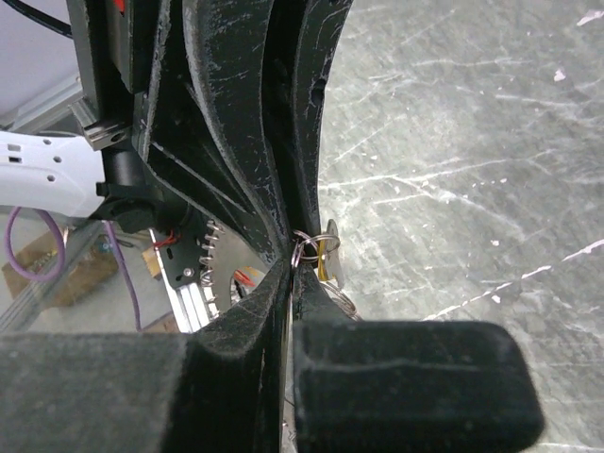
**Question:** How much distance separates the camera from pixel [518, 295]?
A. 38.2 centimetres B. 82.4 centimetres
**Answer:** A. 38.2 centimetres

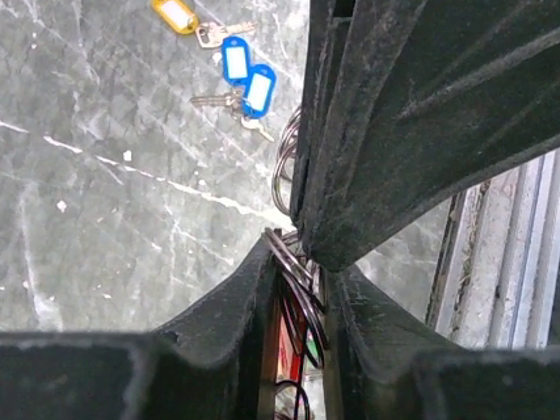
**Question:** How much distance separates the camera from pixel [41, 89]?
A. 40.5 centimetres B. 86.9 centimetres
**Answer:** A. 40.5 centimetres

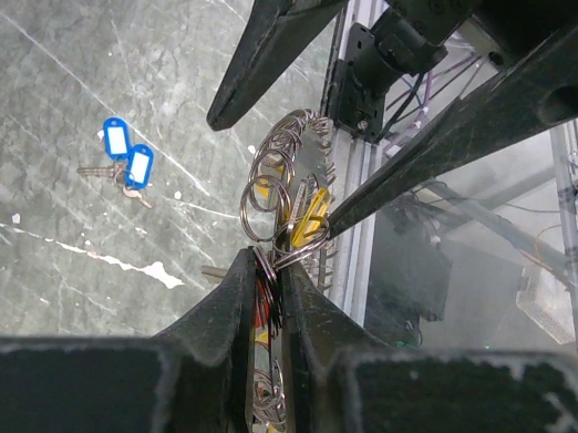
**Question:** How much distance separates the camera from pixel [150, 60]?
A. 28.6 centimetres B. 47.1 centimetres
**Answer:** B. 47.1 centimetres

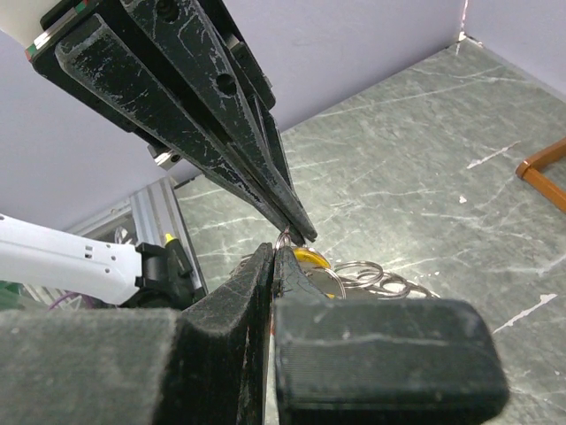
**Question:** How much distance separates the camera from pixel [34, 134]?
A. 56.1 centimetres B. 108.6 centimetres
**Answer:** A. 56.1 centimetres

